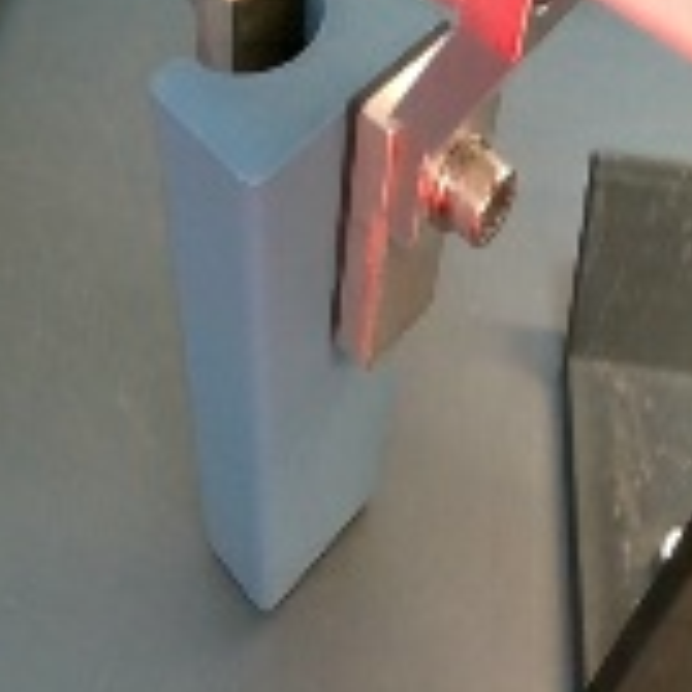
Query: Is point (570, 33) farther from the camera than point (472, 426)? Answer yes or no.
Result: yes
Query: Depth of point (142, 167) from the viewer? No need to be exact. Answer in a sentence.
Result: Its depth is about 26 cm.
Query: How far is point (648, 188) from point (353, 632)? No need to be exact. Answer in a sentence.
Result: I get 11 cm.
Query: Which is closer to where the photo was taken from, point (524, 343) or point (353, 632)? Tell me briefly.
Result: Point (353, 632), it seems.
